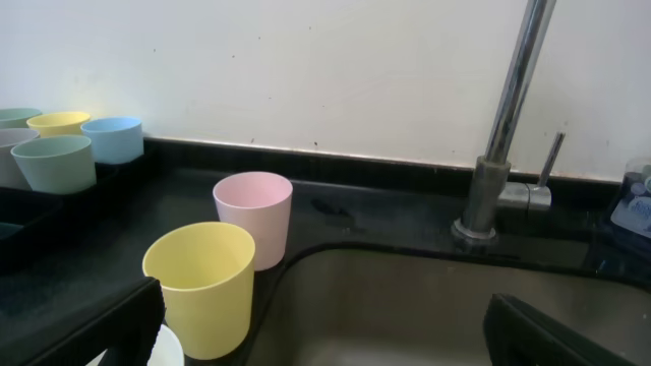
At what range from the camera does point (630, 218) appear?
41.8cm

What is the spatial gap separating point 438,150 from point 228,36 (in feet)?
1.12

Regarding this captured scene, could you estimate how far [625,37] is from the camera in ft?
1.33

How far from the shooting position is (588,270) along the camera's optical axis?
36.8cm

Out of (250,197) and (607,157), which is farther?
(607,157)

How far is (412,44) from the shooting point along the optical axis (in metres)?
0.43

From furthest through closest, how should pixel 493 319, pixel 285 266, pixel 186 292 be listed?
1. pixel 285 266
2. pixel 186 292
3. pixel 493 319

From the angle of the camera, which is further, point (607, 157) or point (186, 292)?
point (607, 157)

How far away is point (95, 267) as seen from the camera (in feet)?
1.12

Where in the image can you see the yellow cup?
(203,285)

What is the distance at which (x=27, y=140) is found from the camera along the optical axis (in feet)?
1.42

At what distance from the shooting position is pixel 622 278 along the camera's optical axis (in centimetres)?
36.2

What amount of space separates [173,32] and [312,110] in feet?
0.74

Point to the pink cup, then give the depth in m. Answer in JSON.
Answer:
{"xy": [254, 217], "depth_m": 0.304}

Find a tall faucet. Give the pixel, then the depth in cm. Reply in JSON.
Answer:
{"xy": [509, 122], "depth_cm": 35.3}

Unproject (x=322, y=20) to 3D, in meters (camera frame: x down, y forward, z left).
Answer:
(-0.218, 0.437, 0.001)

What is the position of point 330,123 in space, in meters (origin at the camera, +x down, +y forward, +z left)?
(-0.093, 0.496, -0.009)

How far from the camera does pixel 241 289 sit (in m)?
0.23

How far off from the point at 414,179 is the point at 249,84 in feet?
0.92

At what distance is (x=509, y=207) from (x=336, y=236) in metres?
0.21
